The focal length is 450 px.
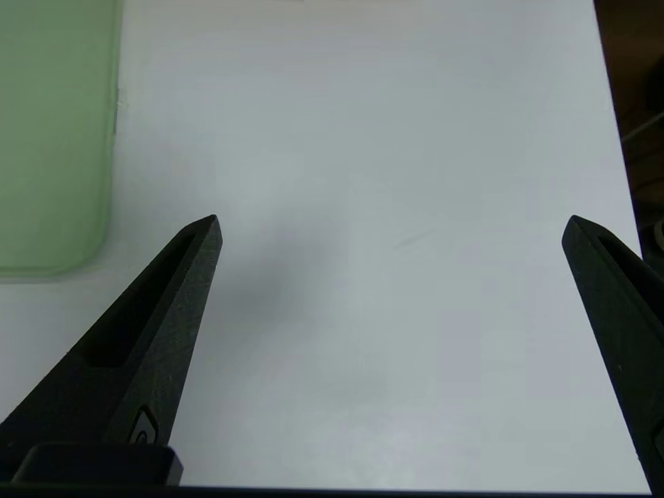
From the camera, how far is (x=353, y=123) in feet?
1.134

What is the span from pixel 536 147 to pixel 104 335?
369mm

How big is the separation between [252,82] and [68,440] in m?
0.318

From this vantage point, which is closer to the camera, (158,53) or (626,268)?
(626,268)

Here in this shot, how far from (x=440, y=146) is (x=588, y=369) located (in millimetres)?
205

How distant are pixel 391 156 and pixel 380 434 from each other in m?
0.201

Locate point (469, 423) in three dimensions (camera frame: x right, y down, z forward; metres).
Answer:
(0.096, 0.122, 0.307)

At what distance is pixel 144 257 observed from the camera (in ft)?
0.988

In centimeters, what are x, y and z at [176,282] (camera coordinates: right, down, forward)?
(-3.2, 0.7, 9.3)

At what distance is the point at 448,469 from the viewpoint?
0.298 meters

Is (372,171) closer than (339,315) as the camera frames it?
No

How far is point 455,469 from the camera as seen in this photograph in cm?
29.9

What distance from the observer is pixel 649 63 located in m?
1.386

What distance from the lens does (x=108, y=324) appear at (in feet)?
0.270

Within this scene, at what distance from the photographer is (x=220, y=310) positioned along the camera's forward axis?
0.986ft

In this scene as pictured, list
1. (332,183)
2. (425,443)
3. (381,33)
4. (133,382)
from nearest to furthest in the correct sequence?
1. (133,382)
2. (425,443)
3. (332,183)
4. (381,33)

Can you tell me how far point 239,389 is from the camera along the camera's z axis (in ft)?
0.955

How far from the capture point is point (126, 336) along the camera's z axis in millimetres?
84

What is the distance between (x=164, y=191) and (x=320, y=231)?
111 millimetres

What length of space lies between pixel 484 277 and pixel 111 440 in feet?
1.006

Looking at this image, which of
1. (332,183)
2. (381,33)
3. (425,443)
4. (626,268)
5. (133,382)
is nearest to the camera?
(133,382)

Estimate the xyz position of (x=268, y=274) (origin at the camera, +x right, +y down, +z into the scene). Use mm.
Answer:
(-43, 17, 311)

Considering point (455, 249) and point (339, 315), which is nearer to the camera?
point (339, 315)
